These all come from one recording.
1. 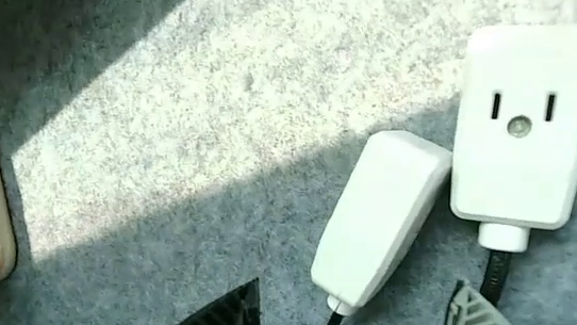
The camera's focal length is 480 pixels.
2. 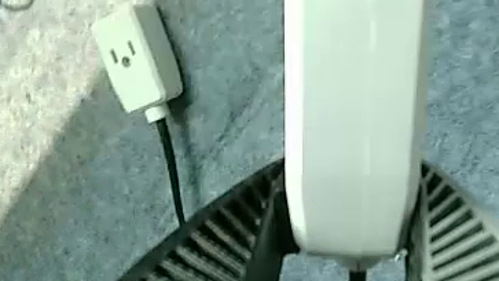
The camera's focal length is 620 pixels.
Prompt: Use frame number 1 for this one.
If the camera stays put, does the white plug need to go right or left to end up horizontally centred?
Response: Left

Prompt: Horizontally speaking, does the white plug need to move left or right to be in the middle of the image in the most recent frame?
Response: Right

